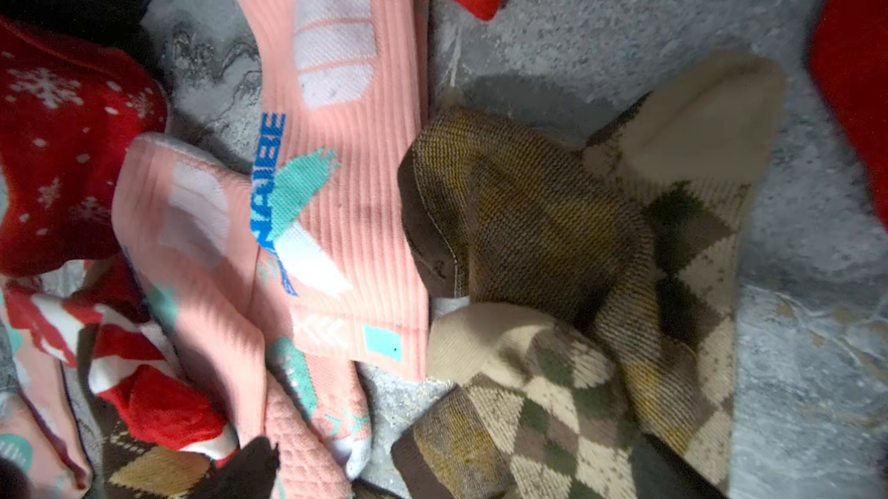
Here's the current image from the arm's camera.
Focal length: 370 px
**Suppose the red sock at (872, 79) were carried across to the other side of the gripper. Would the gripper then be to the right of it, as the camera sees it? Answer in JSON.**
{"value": "yes"}

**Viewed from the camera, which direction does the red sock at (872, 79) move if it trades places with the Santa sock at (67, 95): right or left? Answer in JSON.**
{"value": "left"}

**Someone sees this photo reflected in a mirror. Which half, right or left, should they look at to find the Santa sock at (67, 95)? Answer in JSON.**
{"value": "right"}

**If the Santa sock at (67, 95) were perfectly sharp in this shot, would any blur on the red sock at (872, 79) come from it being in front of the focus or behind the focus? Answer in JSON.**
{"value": "in front of the focus"}

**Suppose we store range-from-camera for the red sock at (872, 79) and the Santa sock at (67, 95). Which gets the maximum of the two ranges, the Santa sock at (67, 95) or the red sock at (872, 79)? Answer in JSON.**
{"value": "the Santa sock"}

